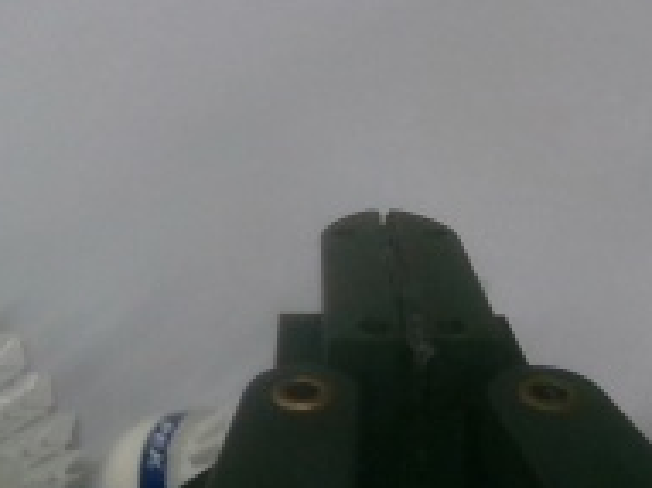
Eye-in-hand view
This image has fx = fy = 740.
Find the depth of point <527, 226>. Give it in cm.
19.8cm
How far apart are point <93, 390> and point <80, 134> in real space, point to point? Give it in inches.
3.2in
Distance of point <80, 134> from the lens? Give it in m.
0.212m
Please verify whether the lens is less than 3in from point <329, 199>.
No
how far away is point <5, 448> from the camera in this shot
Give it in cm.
15.1cm
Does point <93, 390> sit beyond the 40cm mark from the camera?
No
